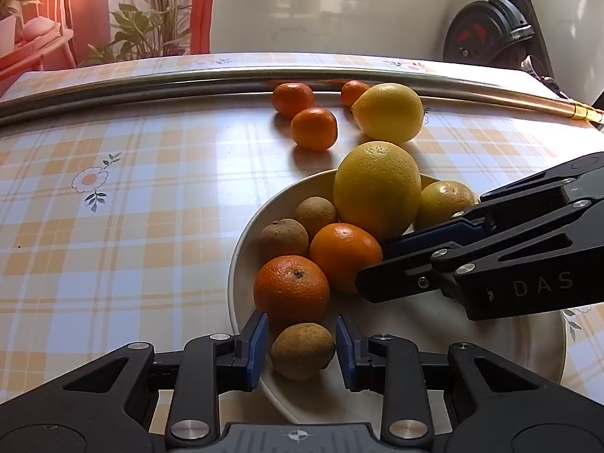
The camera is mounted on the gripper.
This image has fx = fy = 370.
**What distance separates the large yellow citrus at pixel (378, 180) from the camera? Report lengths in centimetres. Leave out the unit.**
20.1

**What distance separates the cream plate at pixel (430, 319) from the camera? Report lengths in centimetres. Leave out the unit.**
19.8

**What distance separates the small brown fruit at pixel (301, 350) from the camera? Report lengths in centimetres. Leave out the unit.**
14.4

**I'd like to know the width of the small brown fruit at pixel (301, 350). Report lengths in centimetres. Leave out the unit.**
2.3

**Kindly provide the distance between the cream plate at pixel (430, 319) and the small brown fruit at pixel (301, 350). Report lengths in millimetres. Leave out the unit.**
91

